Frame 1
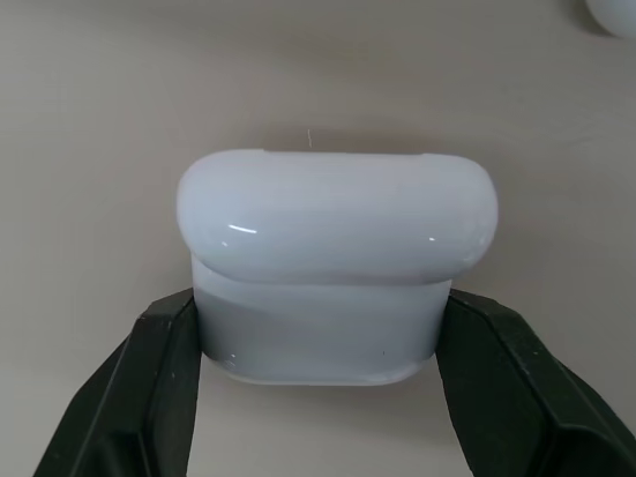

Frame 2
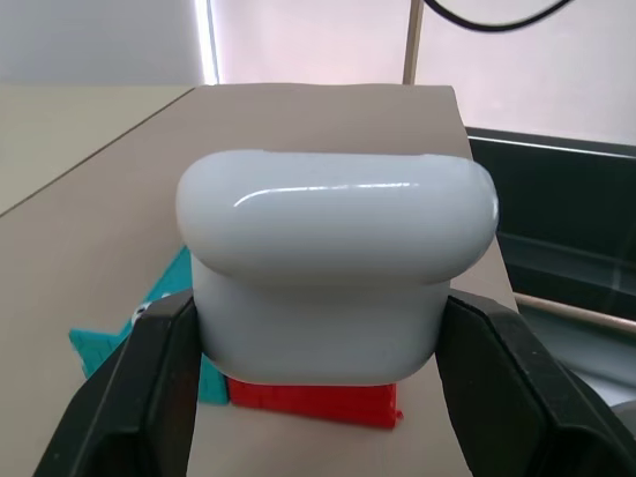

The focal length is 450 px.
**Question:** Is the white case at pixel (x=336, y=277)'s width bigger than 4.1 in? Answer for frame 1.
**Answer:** Nope.

